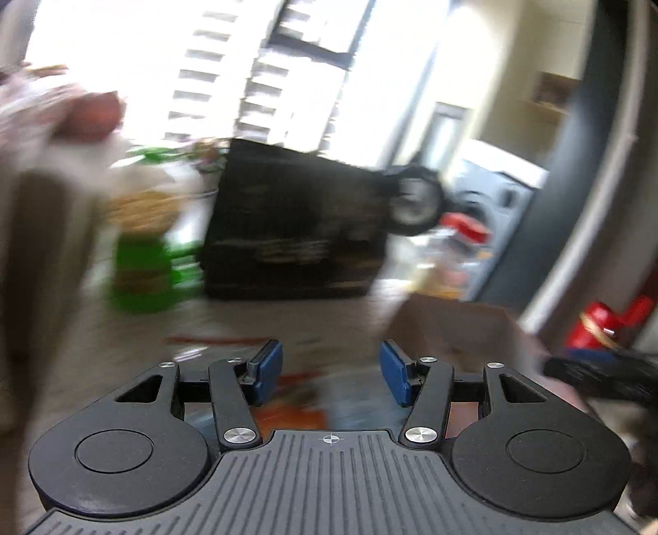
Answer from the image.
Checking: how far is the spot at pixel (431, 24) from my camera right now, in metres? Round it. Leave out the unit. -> 2.0
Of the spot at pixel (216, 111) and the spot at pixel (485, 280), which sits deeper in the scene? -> spot at pixel (216, 111)
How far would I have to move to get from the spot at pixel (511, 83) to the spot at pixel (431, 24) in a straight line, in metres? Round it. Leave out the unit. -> 1.0
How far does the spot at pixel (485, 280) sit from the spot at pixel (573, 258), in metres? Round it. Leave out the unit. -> 0.6
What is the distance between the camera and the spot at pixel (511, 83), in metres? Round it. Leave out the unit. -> 1.6
